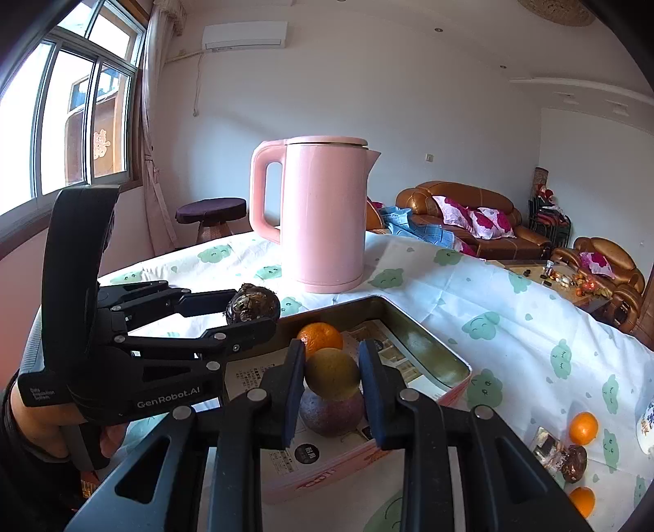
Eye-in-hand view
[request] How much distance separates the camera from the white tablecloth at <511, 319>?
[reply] 298 millimetres.
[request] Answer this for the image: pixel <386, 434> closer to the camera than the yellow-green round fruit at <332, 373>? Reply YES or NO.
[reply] YES.
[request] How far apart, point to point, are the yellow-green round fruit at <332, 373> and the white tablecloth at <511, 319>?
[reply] 328 millimetres.
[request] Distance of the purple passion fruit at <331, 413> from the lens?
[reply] 155 millimetres.
